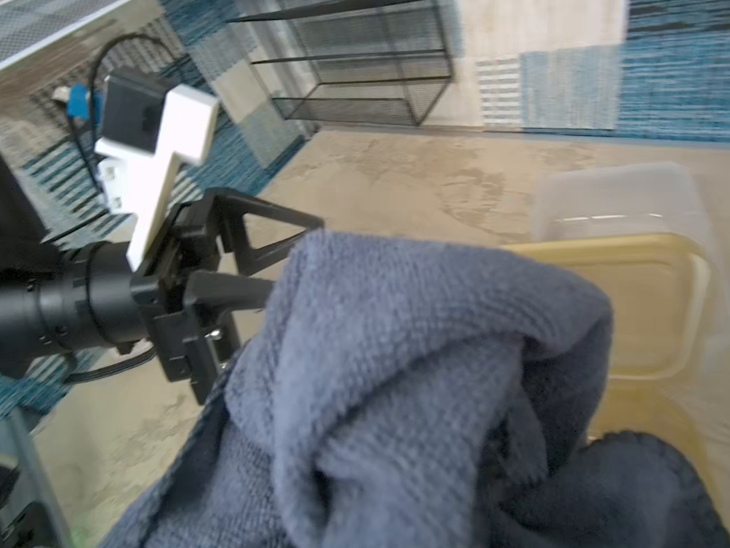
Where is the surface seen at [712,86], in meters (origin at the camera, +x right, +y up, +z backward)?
(0.412, 0.207, -0.409)

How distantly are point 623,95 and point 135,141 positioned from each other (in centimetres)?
56.2

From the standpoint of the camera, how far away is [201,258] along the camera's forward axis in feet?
0.721

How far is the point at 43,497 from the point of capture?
0.492 meters

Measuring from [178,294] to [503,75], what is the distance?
550mm

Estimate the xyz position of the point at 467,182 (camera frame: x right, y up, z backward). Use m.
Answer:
(0.154, 0.128, -0.544)

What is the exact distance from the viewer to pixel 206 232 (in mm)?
215

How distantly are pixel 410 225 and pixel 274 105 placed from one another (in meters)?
0.498

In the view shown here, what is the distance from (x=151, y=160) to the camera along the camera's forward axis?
179mm

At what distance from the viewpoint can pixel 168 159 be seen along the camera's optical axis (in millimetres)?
179

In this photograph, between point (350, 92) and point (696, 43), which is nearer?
point (696, 43)

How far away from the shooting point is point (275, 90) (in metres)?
0.831

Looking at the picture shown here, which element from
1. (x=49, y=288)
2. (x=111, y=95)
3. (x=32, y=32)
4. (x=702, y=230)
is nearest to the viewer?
(x=111, y=95)

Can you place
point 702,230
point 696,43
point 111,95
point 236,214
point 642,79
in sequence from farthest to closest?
point 642,79 → point 696,43 → point 702,230 → point 236,214 → point 111,95

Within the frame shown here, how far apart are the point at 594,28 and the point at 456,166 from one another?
236mm

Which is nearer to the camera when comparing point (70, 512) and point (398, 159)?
point (70, 512)

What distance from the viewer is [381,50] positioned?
63.3 cm

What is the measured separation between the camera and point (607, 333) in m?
0.074

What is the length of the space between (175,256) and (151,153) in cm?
5.1

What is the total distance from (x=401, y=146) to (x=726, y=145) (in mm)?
456

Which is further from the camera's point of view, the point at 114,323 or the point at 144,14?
the point at 144,14

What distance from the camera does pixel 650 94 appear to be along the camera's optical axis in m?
0.450

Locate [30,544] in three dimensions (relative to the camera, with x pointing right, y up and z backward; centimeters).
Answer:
(-36.7, -27.5, -44.1)
